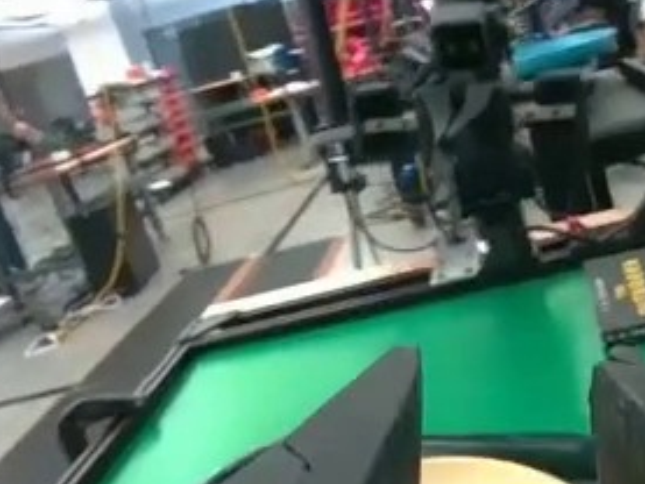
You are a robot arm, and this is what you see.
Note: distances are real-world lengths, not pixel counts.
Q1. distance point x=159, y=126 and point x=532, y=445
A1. distance from point x=159, y=126 to point x=532, y=445 is roughly 600.6 cm

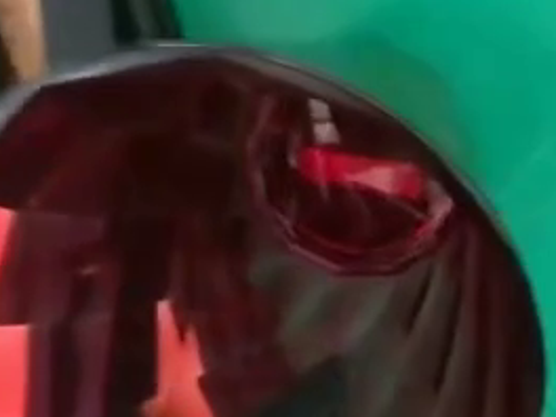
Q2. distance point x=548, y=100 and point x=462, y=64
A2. distance from point x=548, y=100 to point x=462, y=64 is roughly 3.1 cm

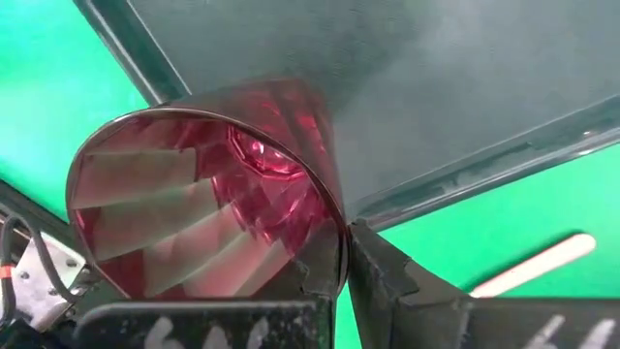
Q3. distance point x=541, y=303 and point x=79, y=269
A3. distance from point x=541, y=303 to point x=79, y=269 is roughly 39.4 cm

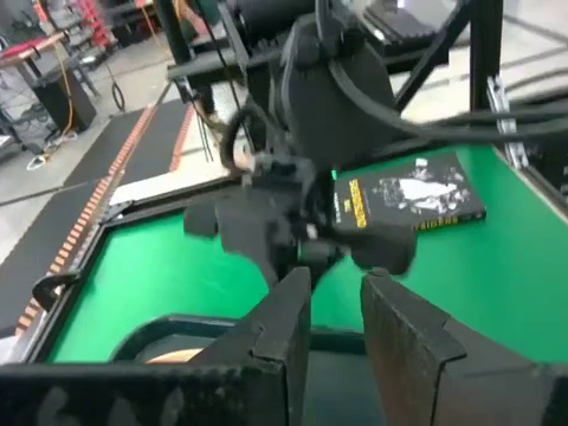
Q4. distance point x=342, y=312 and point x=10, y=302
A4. distance from point x=342, y=312 to point x=10, y=302 is roughly 258.3 cm

